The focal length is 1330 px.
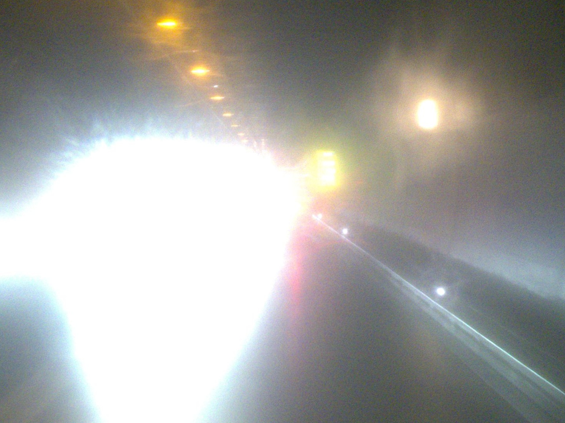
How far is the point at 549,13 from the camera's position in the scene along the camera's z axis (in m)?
16.4

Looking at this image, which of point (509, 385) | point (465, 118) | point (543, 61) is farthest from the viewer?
point (465, 118)

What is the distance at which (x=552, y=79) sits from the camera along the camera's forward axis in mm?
17217

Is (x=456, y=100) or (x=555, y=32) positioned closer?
(x=555, y=32)

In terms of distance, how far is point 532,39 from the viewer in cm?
1783

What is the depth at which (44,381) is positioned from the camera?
10.5 metres

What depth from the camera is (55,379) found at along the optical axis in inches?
426

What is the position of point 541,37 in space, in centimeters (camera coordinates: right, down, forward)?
(332, -223, 1712)

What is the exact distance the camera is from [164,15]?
89.1ft

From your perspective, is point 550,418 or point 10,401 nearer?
point 550,418

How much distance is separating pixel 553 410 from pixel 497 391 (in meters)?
1.72

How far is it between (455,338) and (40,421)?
247 inches

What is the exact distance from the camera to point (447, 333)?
45.7ft

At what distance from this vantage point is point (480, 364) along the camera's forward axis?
11585 mm

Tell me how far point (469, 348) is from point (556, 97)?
15.7 feet

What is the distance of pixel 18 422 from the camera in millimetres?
8525

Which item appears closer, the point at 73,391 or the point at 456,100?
the point at 73,391

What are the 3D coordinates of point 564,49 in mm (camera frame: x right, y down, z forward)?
(3445, -1961, 16250)

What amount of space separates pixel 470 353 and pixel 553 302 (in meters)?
3.18

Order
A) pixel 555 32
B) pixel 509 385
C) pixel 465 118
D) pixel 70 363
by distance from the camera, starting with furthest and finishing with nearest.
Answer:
pixel 465 118 > pixel 555 32 > pixel 70 363 > pixel 509 385

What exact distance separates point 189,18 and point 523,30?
10194 millimetres

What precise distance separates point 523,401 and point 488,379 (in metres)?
1.21

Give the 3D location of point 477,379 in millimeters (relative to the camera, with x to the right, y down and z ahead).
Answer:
(1566, 1342, 10702)
